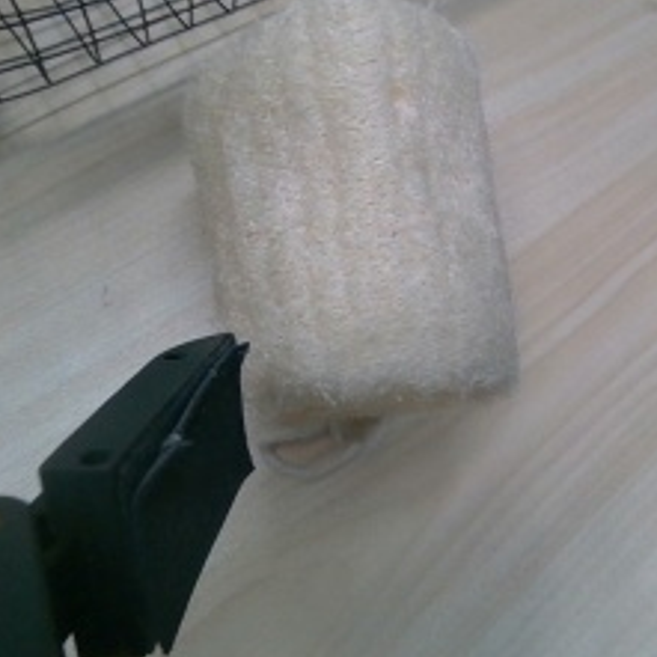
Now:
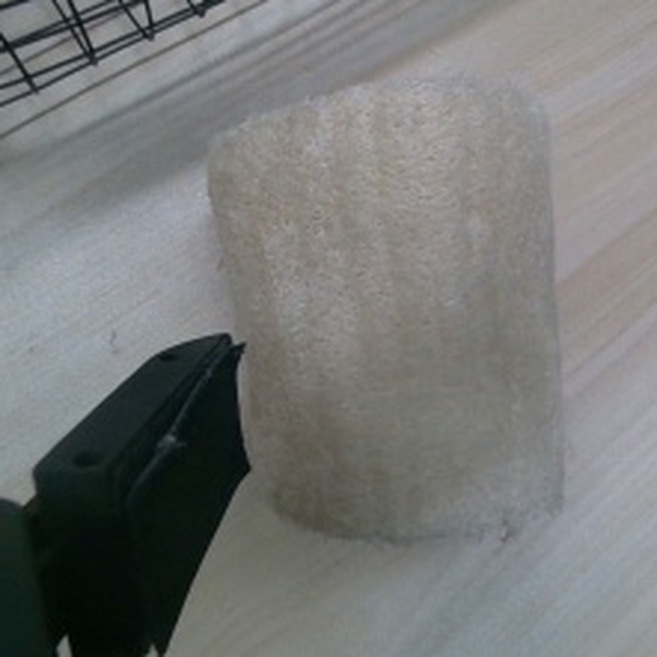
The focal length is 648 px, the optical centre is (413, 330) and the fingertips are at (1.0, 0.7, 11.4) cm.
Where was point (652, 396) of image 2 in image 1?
[626, 356]
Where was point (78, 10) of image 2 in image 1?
[93, 29]
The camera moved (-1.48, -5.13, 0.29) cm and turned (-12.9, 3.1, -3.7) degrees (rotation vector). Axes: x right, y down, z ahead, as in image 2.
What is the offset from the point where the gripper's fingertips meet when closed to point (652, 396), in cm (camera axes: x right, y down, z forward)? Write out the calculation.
Same point in image 1: (626, 356)
Lens distortion: small
Corrected for the turn = (626, 356) rotated by (12.9, -3.1, 3.7) degrees = (593, 222)
Parallax in y = 222 - 396 = -174 px
Pixels from centre = 222 - 330 = -108 px
Depth = (focal length * move down - pixels from centre * move ahead) / parallax = (648 * (-5.13) - (-108) * 0.29) / (-174) = (-3324.24 - (-31.32)) / (-174) = -3292.92 / (-174) = 18.9 cm
Right of the camera = (x - centre x) * depth / focal length = (652 - 413) * 18.9 / 648 = 7.0 cm
Down from the camera = (y - centre y) * depth / focal length = (396 - 330) * 18.9 / 648 = 1.9 cm
Offset = (right, down, depth) - fingertips = (7.0, 1.9, 18.9) - (1.0, 0.7, 11.4) = (6.0, 1.2, 7.5) cm
Would closing now pinch that exact spot? no
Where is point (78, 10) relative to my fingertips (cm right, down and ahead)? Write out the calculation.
Same point in image 1: (93, 29)
Lens distortion: small
Corrected for the turn = (93, 29) rotated by (12.9, -3.1, 3.7) degrees = (23, -214)
Parallax in y = -214 - 10 = -224 px
Pixels from centre = -214 - 330 = -544 px
Depth = (focal length * move down - pixels from centre * move ahead) / parallax = (648 * (-5.13) - (-544) * 0.29) / (-224) = (-3324.24 - (-157.76)) / (-224) = -3166.48 / (-224) = 14.1 cm
Right of the camera ~ -7.4 cm
Down from the camera ~ -7.1 cm
Offset = (right, down, depth) - fingertips = (-7.4, -7.1, 14.1) - (1.0, 0.7, 11.4) = (-8.4, -7.8, 2.7) cm
Would closing now pinch that exact spot? no
